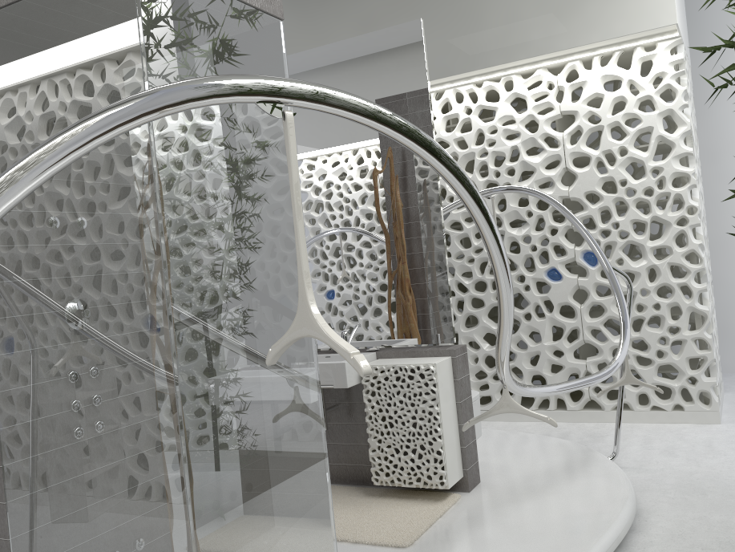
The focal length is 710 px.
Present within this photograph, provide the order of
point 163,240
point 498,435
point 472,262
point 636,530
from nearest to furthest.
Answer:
point 163,240 → point 636,530 → point 498,435 → point 472,262

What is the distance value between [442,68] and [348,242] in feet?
7.78

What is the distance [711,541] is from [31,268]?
3.36m

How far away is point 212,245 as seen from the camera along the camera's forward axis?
92.4 inches

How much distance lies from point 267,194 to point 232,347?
60 cm

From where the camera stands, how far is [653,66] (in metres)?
5.81

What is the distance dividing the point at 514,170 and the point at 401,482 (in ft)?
12.1

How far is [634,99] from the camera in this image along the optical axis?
5.86 metres

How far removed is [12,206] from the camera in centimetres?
133

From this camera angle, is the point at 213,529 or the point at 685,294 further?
the point at 685,294

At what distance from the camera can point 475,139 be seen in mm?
6544

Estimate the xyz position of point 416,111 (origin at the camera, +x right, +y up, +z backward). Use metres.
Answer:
(0.30, 1.00, -4.35)

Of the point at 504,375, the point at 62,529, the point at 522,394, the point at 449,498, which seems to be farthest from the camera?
the point at 449,498

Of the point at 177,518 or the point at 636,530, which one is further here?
the point at 636,530

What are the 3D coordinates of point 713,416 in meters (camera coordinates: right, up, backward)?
(2.78, -1.13, -5.73)

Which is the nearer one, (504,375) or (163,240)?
(163,240)

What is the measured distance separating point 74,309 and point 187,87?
1.23 m

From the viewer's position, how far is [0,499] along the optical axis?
2.58 meters

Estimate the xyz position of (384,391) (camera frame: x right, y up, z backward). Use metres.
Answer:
(0.10, -0.67, -4.12)

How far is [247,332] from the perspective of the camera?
8.11 feet

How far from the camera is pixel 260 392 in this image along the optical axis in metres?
2.51

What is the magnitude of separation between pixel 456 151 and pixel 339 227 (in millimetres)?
2358

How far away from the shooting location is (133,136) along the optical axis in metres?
2.19
